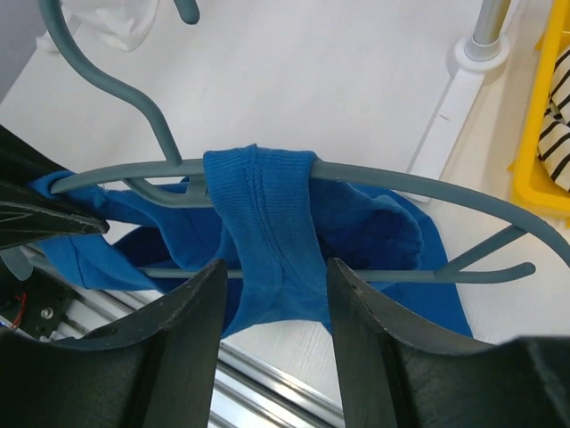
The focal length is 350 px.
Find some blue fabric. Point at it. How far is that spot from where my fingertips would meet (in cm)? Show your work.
Where the fingertips would meet: pixel (276, 264), depth ≈ 14.9 cm
Blue fabric: pixel (276, 223), depth ≈ 15.9 cm
Ahead = object depth - fingertip depth = 15.9 - 14.9 = 1.0 cm
Right of the fingertips ≈ 0.0 cm
Down from the fingertips ≈ -1.7 cm
Distance = sqrt(ahead^2 + right^2 + down^2) = sqrt(1.0^2 + 0.0^2 + (-1.7)^2) = 2.0 cm
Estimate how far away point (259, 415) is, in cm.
35.2
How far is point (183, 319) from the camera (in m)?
0.083
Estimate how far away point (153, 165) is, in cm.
16.3
